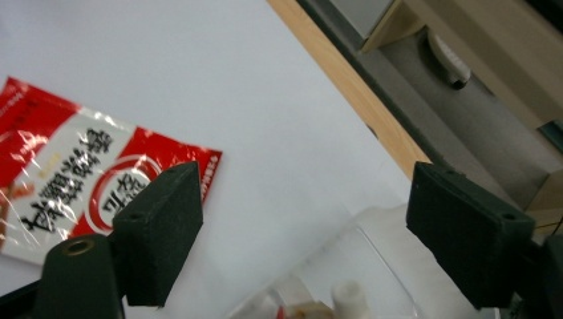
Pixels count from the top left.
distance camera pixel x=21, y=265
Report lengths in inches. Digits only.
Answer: 9.2
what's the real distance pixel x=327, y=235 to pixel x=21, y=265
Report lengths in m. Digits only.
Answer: 0.284
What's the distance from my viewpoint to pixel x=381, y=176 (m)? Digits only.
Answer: 0.404
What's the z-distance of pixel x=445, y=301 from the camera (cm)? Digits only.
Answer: 31.5
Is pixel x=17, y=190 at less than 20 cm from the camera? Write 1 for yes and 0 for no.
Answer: 0
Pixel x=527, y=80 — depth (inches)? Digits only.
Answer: 42.7
